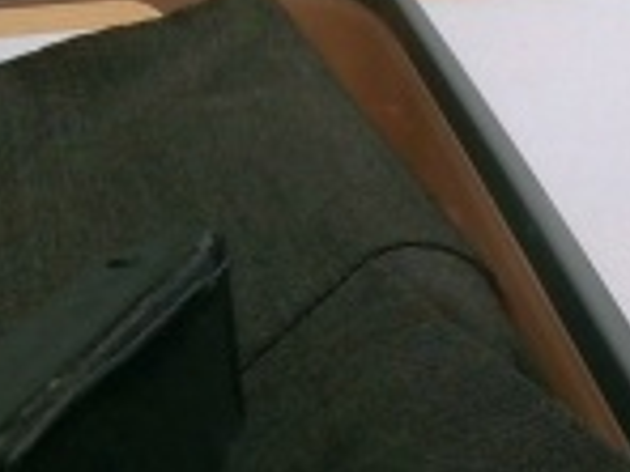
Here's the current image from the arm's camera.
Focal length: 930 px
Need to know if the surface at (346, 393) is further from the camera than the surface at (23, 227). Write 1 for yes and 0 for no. 0
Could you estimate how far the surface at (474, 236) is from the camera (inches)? 6.9 inches
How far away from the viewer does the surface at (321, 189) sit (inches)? 6.5 inches
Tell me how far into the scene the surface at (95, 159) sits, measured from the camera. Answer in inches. 7.8 inches
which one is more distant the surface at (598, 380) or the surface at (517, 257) the surface at (517, 257)
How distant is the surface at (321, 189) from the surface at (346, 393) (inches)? 2.1 inches
